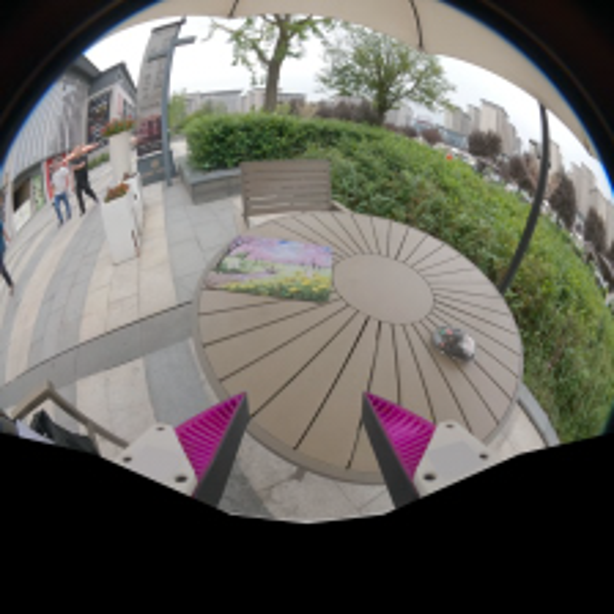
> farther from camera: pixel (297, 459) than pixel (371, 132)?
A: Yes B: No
B
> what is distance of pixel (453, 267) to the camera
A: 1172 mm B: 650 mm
B
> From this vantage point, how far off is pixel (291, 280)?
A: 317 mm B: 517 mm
B
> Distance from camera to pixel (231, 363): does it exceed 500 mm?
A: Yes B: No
B
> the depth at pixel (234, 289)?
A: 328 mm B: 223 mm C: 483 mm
C
